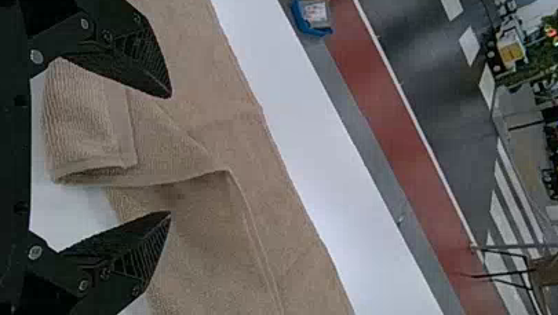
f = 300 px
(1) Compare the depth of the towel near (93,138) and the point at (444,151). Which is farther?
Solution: The point at (444,151)
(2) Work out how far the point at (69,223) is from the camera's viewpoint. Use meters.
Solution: 0.22 metres
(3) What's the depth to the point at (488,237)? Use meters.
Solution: 3.51 metres
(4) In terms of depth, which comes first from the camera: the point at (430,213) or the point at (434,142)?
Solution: The point at (430,213)
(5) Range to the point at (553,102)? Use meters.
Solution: 7.38 metres
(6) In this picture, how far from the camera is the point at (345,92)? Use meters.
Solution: 2.12 metres
